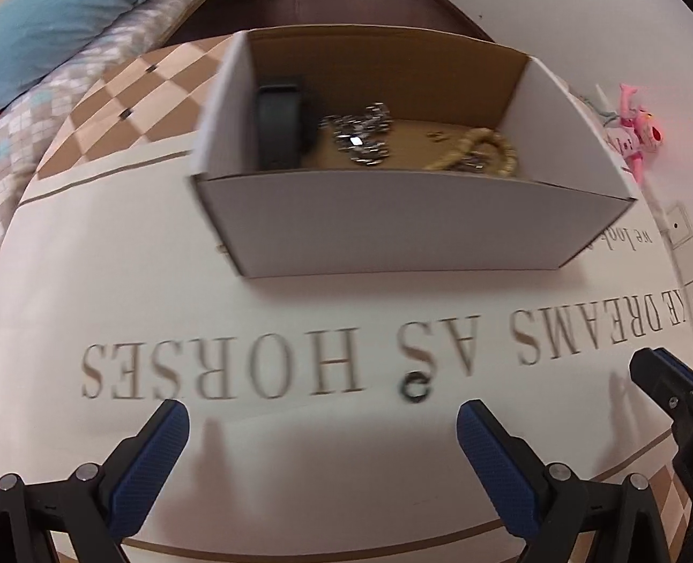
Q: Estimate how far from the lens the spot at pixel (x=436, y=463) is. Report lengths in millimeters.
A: approx. 124 mm
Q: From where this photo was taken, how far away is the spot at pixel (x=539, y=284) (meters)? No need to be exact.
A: approx. 0.16 m
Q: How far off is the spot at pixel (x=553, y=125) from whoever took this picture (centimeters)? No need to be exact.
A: approx. 15 cm
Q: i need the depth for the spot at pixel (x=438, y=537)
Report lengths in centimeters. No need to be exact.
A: approx. 11 cm
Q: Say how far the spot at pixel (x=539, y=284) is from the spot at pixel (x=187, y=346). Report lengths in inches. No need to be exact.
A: approx. 7 in
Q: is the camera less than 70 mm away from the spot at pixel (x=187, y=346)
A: no
